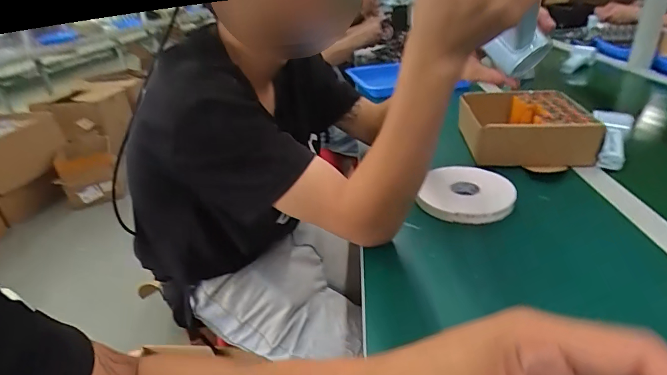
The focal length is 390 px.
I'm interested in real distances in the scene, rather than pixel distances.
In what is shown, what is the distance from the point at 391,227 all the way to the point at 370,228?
27 millimetres

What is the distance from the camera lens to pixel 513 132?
636 millimetres

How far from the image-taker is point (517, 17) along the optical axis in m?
0.306

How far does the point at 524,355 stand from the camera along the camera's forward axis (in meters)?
0.168

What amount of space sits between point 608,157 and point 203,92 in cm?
61.8

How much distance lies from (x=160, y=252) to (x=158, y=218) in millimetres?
80

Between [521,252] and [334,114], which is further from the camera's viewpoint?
[334,114]

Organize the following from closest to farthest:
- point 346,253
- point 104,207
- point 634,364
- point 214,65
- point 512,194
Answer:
point 634,364
point 214,65
point 512,194
point 346,253
point 104,207

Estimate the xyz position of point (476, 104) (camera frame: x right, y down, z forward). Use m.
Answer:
(0.291, -0.168, 0.797)

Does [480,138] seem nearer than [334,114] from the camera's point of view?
Yes

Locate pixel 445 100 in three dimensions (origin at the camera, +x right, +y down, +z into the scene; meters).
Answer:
(0.110, -0.085, 0.385)

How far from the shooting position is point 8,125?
2.142m

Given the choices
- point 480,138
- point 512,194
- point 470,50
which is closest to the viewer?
point 470,50

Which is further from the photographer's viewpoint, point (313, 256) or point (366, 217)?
point (313, 256)

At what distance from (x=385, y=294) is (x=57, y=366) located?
0.355 meters

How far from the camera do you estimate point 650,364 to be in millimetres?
153

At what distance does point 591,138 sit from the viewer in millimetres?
620

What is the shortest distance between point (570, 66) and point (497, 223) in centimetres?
94.9

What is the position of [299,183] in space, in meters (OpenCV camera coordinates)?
(-0.039, -0.005, 0.451)

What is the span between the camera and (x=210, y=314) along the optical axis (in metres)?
0.689

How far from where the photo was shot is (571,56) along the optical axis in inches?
46.67

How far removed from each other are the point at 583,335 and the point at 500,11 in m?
0.235

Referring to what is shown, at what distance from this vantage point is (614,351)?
0.159 metres
